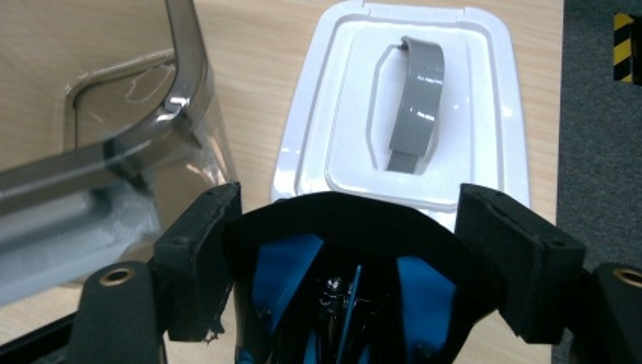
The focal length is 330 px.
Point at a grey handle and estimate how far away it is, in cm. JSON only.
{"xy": [415, 106], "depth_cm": 21.4}
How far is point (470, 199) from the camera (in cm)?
9.0
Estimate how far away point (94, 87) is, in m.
0.292
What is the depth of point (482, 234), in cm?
8.5
